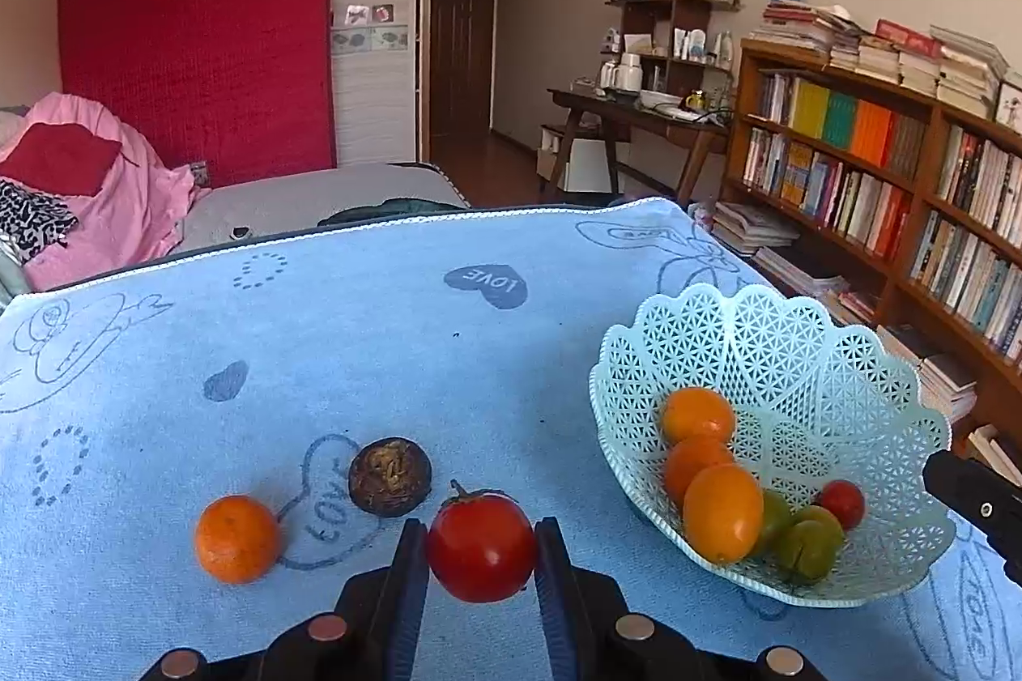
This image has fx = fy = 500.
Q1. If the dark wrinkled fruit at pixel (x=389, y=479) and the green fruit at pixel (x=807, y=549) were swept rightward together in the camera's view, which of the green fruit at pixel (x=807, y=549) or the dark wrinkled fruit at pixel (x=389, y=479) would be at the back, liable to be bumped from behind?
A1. the dark wrinkled fruit

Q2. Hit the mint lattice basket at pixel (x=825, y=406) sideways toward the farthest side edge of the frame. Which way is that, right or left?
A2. left

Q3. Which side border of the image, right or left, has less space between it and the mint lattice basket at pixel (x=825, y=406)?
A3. right

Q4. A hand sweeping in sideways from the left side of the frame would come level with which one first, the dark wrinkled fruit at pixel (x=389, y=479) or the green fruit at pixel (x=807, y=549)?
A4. the dark wrinkled fruit

